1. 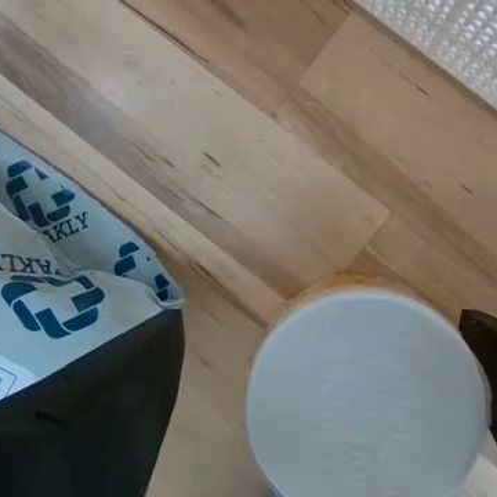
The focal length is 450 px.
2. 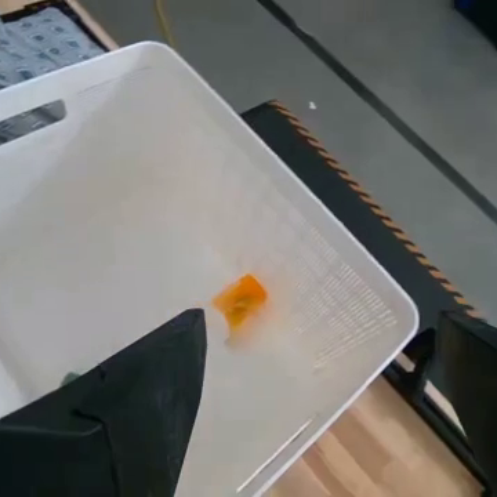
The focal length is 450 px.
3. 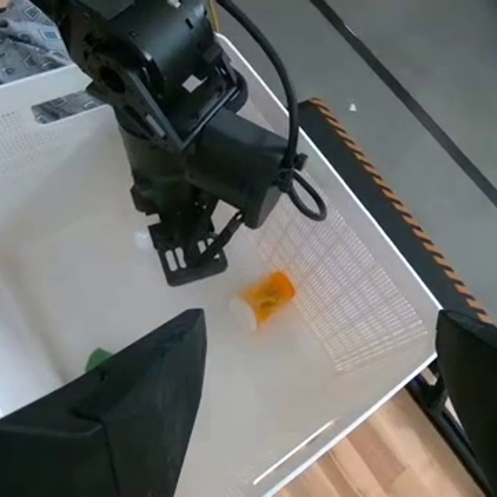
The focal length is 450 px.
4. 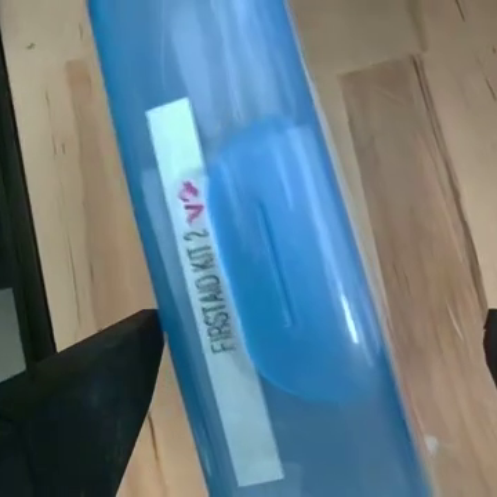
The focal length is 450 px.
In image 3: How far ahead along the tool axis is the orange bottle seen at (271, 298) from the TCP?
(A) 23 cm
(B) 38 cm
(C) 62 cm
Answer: B
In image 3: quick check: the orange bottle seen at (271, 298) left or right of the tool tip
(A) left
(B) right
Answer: A
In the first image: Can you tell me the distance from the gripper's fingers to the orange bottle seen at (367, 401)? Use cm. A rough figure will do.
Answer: 3 cm.
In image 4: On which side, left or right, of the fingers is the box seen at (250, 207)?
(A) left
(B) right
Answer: A
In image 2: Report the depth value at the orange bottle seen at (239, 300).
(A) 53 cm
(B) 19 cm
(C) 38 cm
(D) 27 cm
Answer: A
